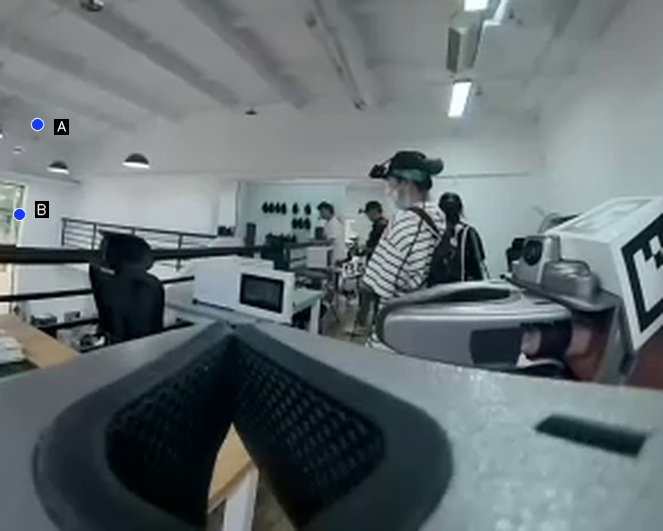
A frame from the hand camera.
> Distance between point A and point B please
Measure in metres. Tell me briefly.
Roughly 1.85 metres in a straight line.
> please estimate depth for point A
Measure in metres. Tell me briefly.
Close to 4.65 metres.
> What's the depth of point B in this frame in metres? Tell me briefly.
4.69 metres, roughly.
